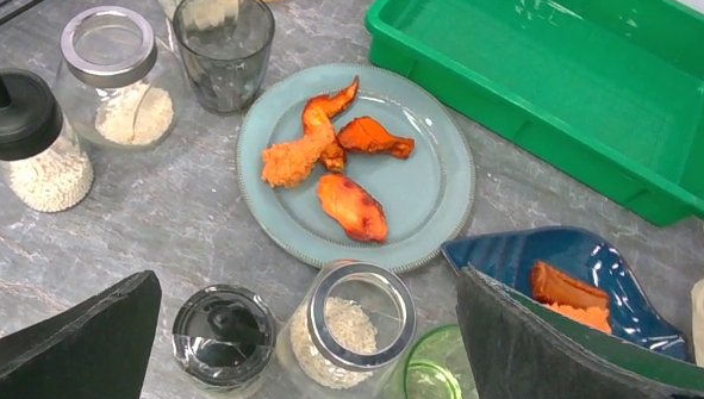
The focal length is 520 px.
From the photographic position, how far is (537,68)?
596 mm

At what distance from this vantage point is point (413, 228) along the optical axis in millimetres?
464

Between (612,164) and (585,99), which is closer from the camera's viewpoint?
(612,164)

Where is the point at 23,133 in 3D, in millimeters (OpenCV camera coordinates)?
(-219, -44, 327)

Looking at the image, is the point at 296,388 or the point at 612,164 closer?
the point at 296,388

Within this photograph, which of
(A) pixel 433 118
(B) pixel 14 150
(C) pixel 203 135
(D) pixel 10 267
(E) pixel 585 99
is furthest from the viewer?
(E) pixel 585 99

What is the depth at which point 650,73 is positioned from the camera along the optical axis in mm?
625

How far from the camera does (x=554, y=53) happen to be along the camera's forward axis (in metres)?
0.610

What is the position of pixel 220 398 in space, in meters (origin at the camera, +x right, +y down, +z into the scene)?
(-0.098, 0.148, 0.370)

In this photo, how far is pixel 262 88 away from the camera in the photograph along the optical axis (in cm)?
51.1

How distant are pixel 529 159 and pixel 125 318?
19.07 inches

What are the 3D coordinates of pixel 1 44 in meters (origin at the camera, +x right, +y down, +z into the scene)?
(-0.339, -0.150, 0.475)

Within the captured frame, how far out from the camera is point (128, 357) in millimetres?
119

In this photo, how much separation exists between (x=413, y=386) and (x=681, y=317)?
0.268 meters

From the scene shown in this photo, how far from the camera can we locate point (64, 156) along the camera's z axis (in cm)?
37.8

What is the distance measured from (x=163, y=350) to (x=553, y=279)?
1.076 ft

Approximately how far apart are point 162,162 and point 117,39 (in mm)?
116

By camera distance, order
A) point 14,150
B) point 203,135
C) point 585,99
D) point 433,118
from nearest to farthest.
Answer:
point 14,150 → point 203,135 → point 433,118 → point 585,99

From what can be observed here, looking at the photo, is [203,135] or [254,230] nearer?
[254,230]

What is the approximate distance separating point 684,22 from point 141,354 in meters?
0.667

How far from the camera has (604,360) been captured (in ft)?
0.277

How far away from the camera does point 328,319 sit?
31.8cm

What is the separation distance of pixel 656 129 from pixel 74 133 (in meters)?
0.584
